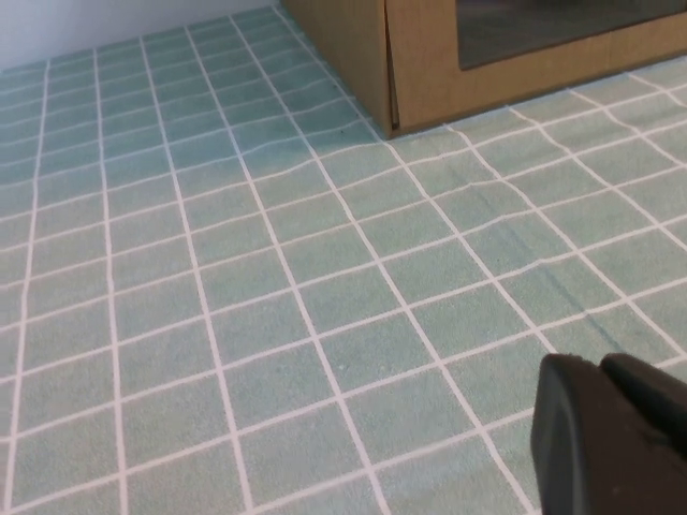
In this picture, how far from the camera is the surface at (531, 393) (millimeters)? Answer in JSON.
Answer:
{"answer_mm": 275}
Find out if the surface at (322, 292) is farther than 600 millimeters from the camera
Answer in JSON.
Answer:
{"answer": false}
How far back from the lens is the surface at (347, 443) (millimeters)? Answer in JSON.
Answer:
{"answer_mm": 268}
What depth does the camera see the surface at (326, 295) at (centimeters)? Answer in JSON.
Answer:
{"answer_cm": 34.0}
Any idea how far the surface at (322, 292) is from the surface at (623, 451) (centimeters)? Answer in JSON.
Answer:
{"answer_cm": 26.4}
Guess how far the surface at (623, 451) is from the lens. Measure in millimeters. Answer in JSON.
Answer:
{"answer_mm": 83}
